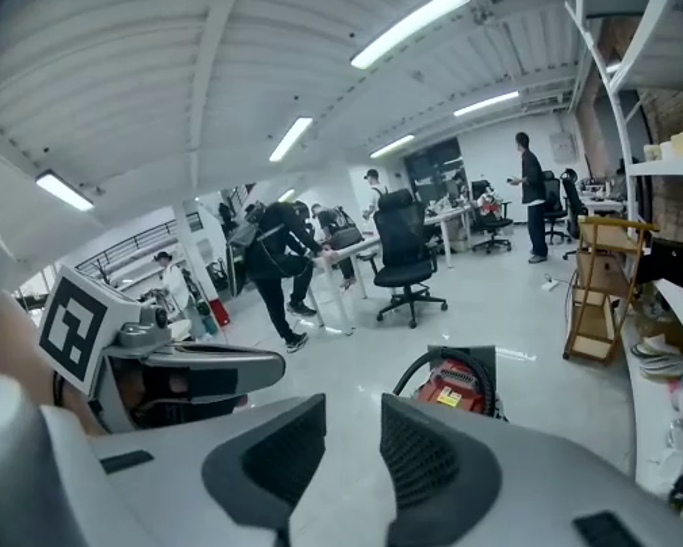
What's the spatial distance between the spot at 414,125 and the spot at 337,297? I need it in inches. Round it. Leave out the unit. 172
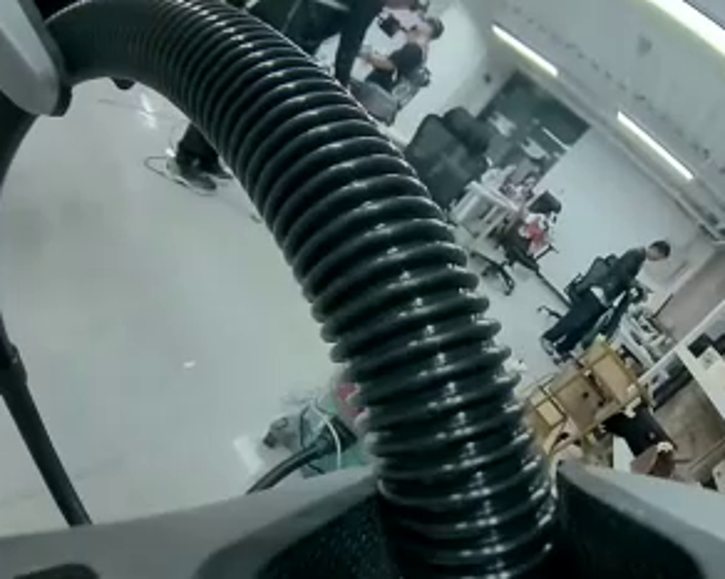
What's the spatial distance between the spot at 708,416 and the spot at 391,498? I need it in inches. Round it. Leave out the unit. 106
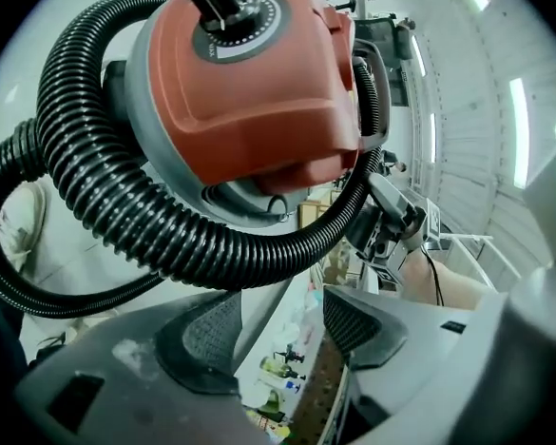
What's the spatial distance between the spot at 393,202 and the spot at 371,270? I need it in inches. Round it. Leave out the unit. 30
